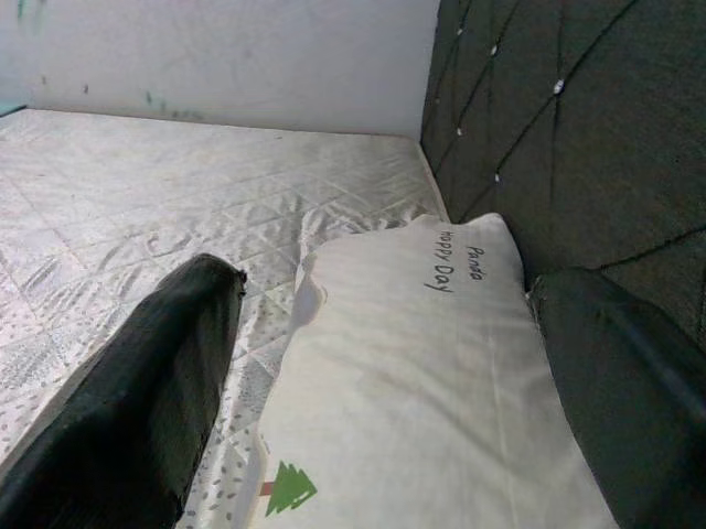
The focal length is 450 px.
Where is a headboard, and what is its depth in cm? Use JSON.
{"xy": [565, 110], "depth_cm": 51.6}
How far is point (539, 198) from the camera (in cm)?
56.1
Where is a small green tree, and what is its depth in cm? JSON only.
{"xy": [292, 487], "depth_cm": 34.0}
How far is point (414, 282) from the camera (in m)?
0.493
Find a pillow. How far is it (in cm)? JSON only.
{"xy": [413, 413], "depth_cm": 35.8}
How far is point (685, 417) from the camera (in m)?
0.061
